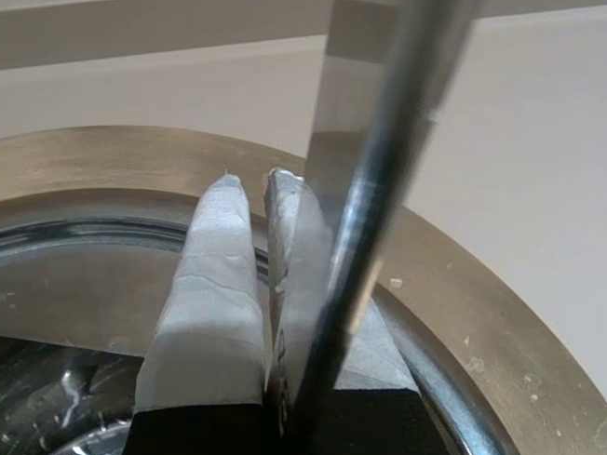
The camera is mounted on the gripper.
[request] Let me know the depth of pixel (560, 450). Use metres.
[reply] Looks like 0.177m.
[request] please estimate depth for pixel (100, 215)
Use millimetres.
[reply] The depth is 192mm.
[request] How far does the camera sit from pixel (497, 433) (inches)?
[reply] Roughly 7.0in from the viewpoint.
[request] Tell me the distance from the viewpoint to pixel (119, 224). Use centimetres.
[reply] That's 19.3cm.
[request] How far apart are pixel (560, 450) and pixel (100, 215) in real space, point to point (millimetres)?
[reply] Looks like 152mm.
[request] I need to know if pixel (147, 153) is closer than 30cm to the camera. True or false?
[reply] True.
